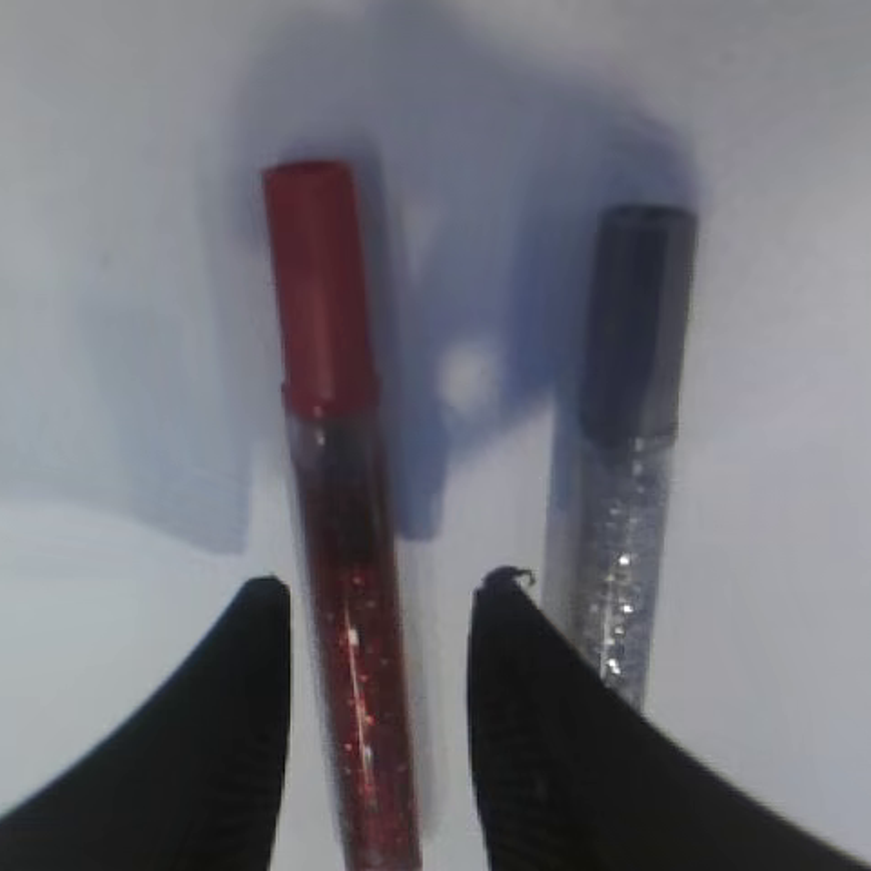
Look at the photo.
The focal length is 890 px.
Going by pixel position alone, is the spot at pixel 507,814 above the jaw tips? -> no
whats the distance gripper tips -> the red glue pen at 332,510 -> 2 centimeters
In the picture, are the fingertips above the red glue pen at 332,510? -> no
